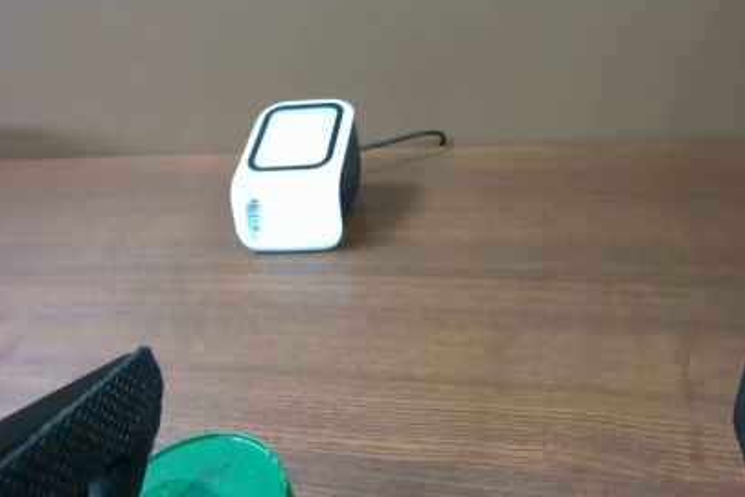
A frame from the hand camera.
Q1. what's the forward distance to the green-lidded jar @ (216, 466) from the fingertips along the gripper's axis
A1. Around 7.3 cm

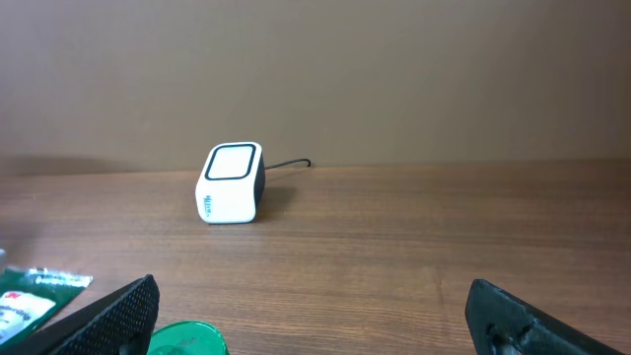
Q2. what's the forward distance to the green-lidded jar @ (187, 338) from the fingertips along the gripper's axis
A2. Around 7.3 cm

